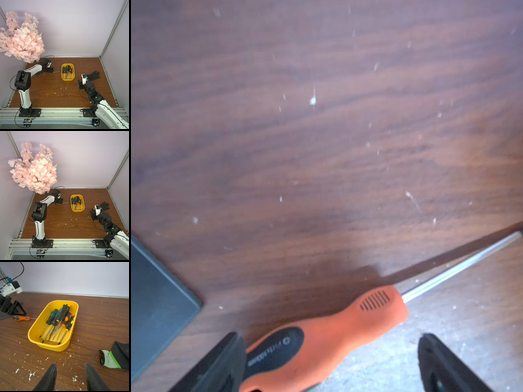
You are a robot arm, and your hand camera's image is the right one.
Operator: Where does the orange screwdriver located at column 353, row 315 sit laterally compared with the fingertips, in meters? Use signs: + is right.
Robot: 0.013
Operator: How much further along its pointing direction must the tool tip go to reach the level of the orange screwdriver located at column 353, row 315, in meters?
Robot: 0.018
